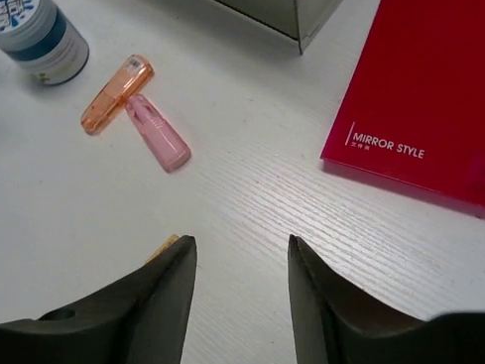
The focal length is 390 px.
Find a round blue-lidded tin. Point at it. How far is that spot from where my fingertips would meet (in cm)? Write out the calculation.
Where the fingertips would meet: pixel (241, 245), depth ~ 14.9 cm
Round blue-lidded tin: pixel (18, 17), depth ~ 32.3 cm
Ahead = object depth - fingertip depth = 32.3 - 14.9 = 17.4 cm
Right of the fingertips ~ -19.6 cm
Down from the fingertips ~ -17.2 cm
Straight-line distance = sqrt(ahead**2 + right**2 + down**2) = sqrt(17.4**2 + (-19.6)**2 + (-17.2)**2) = 31.3 cm
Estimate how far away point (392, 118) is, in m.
0.300
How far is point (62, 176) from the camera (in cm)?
34.7
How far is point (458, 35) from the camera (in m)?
0.319
